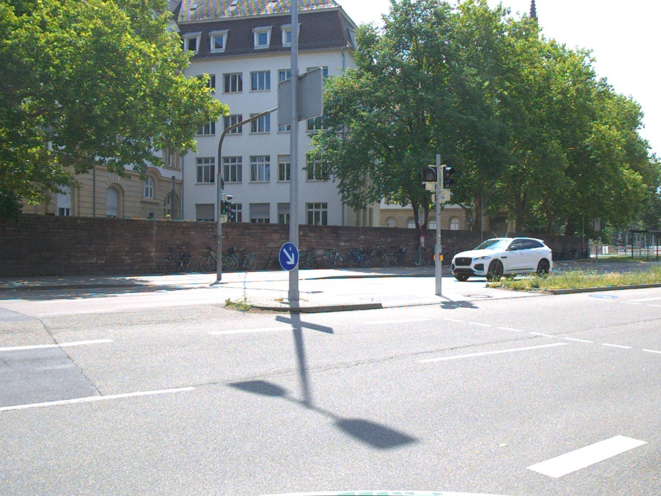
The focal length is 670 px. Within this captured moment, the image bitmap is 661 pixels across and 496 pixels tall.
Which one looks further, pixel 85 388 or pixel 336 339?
pixel 336 339

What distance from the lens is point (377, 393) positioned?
6652 millimetres

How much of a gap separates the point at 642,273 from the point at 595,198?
35.9 meters

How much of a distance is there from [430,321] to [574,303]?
5.29 metres

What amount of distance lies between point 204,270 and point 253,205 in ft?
67.8

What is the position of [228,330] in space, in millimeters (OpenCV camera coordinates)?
(-1630, 1263, 10763)

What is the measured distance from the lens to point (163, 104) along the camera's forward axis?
84.3ft

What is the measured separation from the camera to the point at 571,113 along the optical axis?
4563cm

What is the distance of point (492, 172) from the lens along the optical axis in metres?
40.4

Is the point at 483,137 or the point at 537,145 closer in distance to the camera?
the point at 483,137

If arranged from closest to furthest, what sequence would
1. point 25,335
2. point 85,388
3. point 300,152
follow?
point 85,388 → point 25,335 → point 300,152

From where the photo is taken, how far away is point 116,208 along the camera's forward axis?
46.2 meters

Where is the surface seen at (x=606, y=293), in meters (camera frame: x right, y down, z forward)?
(7.72, 1.22, 18.42)

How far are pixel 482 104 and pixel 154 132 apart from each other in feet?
80.9

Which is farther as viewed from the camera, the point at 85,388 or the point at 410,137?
the point at 410,137

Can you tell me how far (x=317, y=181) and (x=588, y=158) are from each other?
19982mm

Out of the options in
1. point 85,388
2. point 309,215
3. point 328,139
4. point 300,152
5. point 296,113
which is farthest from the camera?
point 309,215

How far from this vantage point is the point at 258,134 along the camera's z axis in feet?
170

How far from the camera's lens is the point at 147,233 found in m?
29.6

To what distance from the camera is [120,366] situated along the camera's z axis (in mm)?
7804

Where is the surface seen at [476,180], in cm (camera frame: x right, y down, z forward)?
(1017, -446, 4597)

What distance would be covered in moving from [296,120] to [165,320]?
5.27 metres

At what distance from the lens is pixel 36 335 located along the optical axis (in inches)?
391
